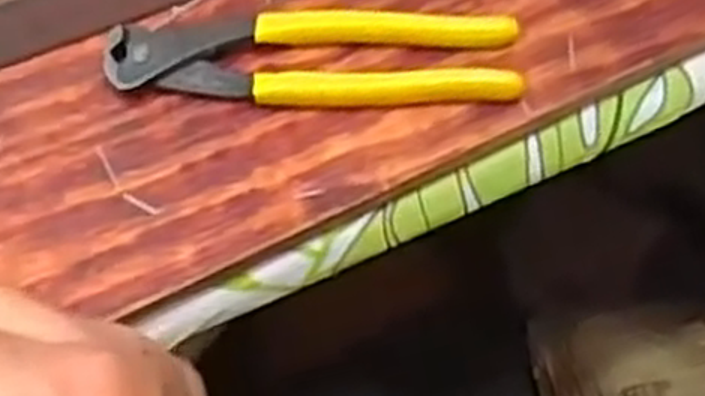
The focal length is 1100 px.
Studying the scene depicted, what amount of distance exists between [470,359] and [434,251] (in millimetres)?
120

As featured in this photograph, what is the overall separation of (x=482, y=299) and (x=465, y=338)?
4.5 cm

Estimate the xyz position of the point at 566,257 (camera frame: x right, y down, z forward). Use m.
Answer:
(0.222, 0.061, 1.160)

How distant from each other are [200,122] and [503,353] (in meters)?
0.788

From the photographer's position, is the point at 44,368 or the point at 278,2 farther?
the point at 278,2

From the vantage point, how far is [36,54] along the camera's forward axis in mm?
455

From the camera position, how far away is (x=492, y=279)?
1.184m

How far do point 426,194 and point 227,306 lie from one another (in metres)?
0.094

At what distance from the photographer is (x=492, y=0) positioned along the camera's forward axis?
46.6cm

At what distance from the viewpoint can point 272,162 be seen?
0.434 meters

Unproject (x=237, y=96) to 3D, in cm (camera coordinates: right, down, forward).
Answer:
(-4.7, -4.2, 45.0)

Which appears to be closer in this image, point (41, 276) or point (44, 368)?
point (44, 368)

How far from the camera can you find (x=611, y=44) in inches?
18.02

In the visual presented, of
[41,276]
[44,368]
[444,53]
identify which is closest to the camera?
[44,368]

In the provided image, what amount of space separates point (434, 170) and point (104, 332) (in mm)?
218

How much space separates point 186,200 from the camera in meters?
0.431

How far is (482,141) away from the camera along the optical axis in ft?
1.446

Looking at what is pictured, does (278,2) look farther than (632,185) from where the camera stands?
No

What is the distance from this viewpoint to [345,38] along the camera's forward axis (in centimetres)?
45.6

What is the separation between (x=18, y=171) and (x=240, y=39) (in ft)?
0.344

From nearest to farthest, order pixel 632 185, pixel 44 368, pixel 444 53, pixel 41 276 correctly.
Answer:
pixel 44 368 < pixel 41 276 < pixel 444 53 < pixel 632 185

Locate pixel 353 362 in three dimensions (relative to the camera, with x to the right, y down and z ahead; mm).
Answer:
(0, 175, 1180)

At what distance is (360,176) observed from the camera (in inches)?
16.97
